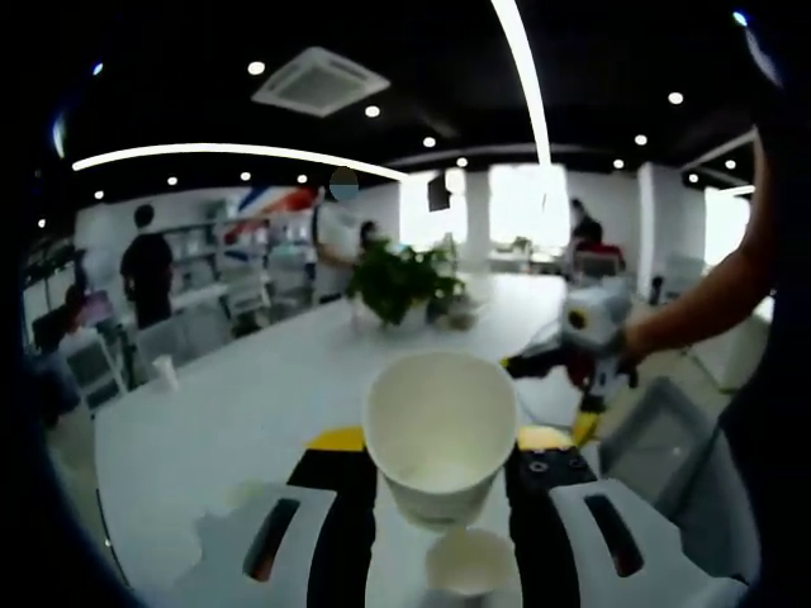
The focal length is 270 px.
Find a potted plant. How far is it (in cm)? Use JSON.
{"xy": [401, 281], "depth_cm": 76.9}
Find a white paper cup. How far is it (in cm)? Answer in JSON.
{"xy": [440, 418], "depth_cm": 11.4}
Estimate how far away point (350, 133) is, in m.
3.499
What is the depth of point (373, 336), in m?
0.906
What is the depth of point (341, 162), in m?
4.062
